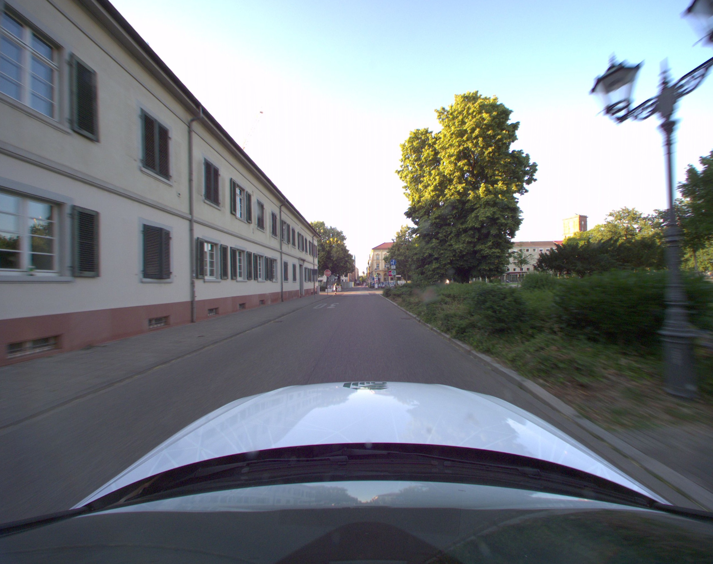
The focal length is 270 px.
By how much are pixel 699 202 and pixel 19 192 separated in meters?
23.6

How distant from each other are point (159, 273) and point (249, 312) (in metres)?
6.16

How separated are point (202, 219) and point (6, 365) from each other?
7.38m

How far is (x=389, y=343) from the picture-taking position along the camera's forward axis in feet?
22.4

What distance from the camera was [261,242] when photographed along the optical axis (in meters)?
17.7

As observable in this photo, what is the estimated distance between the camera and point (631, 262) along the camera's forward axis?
25.5 meters

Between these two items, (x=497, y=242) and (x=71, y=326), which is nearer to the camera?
(x=71, y=326)

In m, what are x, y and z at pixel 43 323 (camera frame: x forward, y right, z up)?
(5.50, -6.57, -0.87)

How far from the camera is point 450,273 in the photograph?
972 inches

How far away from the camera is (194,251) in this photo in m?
10.5

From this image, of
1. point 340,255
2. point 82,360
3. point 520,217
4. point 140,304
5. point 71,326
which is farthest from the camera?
point 340,255

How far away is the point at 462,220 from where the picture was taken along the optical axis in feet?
82.4

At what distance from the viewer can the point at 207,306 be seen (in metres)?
11.4

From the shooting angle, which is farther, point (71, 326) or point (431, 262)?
point (431, 262)

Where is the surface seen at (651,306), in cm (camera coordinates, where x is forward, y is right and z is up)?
(359, 390, -35)

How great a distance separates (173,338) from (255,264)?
29.8 feet

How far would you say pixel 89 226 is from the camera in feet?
21.1

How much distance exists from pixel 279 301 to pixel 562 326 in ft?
62.3

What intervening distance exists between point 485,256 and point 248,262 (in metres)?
20.0

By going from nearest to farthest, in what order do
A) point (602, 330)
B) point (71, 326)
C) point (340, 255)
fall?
1. point (602, 330)
2. point (71, 326)
3. point (340, 255)

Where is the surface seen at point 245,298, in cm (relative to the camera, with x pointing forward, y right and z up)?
(1501, -651, -101)

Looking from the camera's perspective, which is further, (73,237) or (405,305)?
(405,305)

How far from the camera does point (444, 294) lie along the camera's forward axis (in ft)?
48.7
